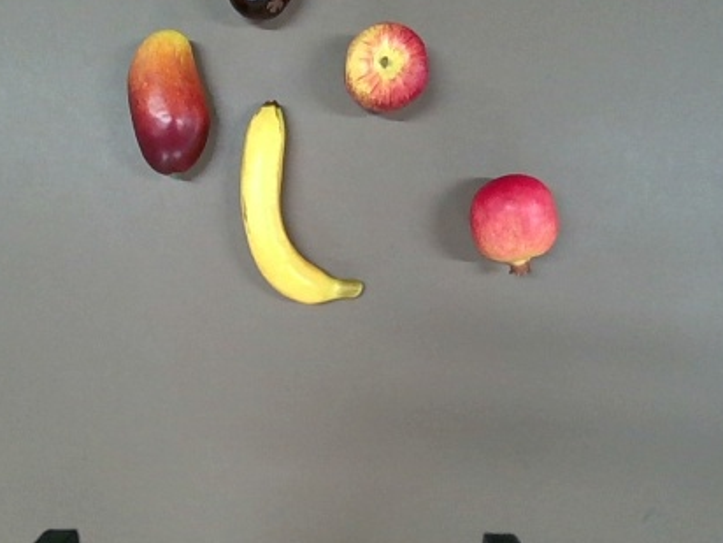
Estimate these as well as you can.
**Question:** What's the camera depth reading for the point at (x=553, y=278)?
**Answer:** 662 mm

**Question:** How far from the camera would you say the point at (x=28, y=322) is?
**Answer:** 637 mm

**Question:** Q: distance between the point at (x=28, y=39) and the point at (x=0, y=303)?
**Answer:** 246 mm

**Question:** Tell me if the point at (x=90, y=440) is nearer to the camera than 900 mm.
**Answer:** Yes

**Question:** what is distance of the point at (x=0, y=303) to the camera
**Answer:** 633 mm

